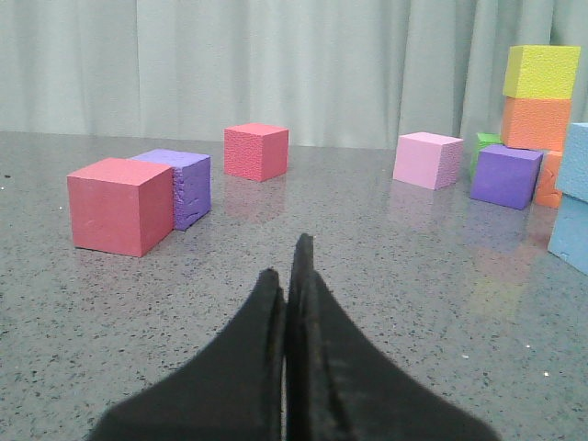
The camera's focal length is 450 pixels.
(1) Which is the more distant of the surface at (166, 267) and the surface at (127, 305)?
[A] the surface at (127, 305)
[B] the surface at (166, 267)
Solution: B
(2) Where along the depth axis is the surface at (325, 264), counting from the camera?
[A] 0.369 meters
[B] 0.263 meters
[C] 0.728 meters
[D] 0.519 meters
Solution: A
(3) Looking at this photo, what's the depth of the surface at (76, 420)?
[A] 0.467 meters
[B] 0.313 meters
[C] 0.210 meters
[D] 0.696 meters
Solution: C
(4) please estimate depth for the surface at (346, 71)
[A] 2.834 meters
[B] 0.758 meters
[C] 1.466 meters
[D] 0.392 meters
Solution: B
